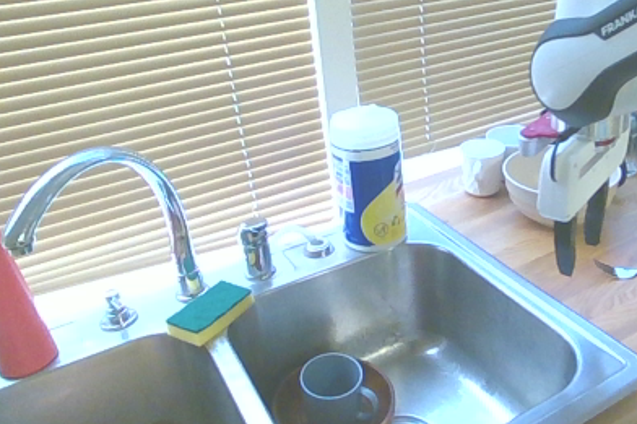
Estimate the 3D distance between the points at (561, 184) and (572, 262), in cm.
12.9
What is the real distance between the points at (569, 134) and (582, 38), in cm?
16.3
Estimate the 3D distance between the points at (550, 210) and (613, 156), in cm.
14.9
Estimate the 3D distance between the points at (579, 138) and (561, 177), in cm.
6.2
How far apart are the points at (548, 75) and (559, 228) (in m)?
0.232
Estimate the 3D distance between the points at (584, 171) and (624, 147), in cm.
13.2
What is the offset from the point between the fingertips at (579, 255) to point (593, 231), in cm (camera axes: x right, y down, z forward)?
2.5, -2.8, 2.2
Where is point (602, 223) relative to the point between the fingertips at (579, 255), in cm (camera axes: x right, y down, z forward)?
3.3, -3.9, 1.5
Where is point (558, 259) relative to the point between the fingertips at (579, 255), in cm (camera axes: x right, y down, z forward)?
-3.6, -0.3, -4.0
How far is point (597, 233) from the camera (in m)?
0.825
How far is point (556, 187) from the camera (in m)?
0.678
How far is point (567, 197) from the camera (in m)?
0.679
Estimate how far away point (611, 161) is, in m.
0.782
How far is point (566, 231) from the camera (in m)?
0.736
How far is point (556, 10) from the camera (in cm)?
68.5
